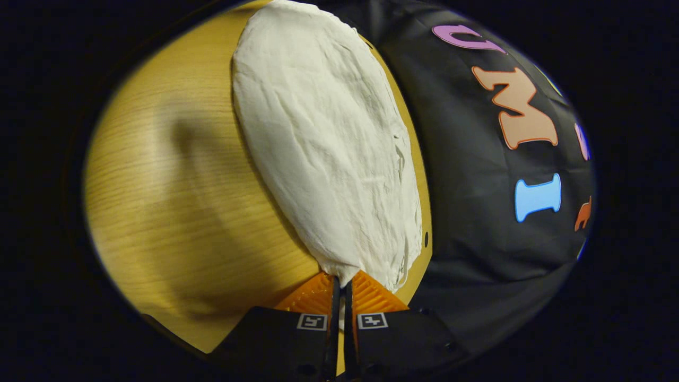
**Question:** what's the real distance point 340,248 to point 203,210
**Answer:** about 9.1 cm

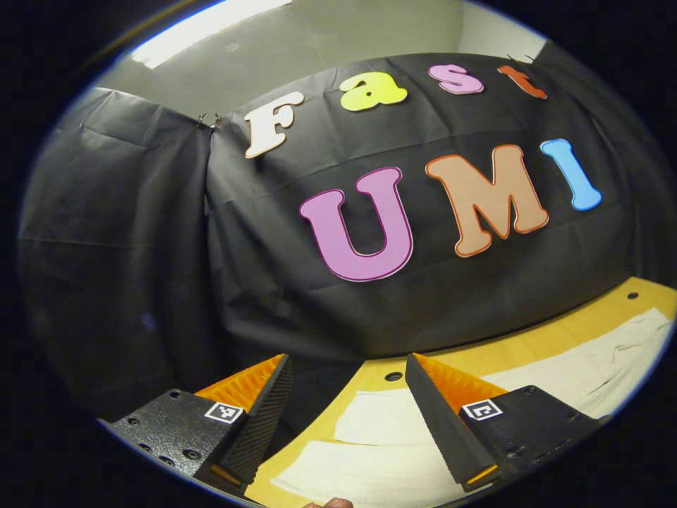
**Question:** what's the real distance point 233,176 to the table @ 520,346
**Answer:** about 113.5 cm

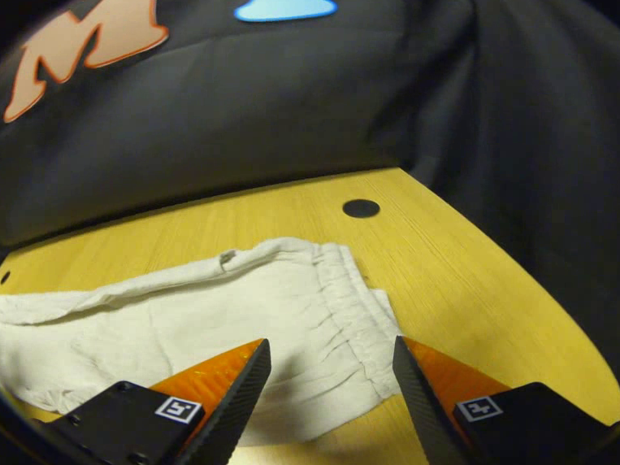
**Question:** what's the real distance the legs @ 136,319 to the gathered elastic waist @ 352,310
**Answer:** about 21.3 cm

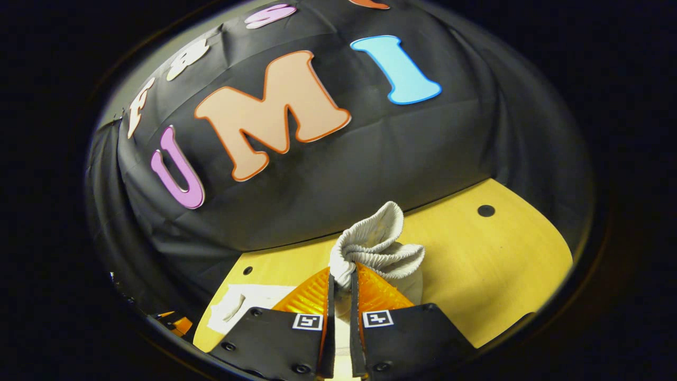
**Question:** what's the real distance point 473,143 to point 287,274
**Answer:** about 74.5 cm

